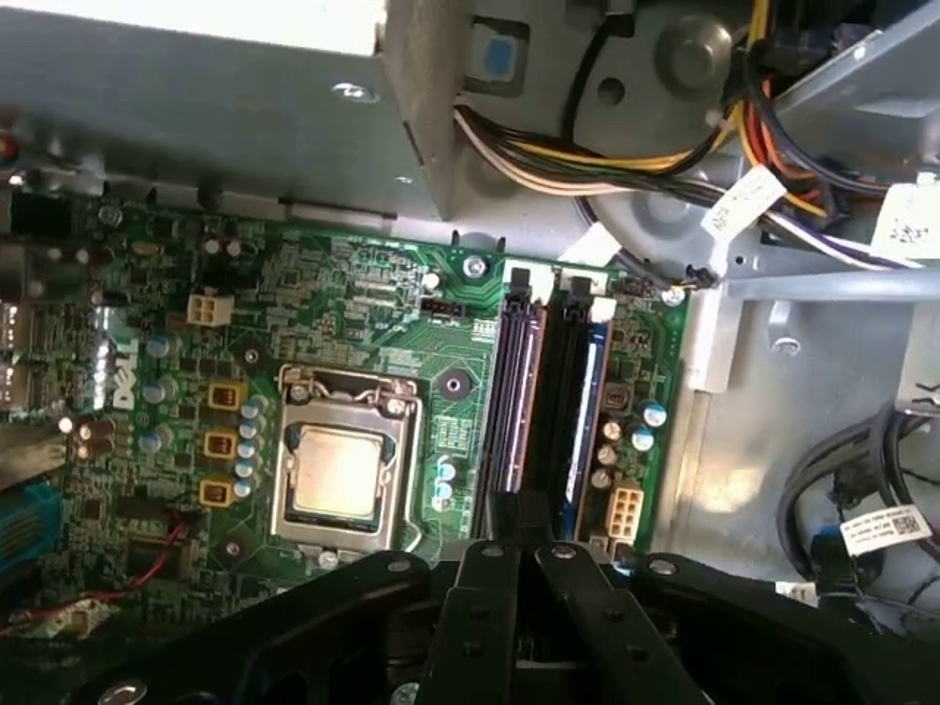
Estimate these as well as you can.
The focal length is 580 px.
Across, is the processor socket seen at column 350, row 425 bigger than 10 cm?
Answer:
No
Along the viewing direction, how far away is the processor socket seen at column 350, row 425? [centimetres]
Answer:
Approx. 21.0 cm
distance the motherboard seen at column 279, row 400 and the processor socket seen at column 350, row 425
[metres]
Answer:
Approx. 0.028 m
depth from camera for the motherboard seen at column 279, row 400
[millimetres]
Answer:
Approx. 213 mm
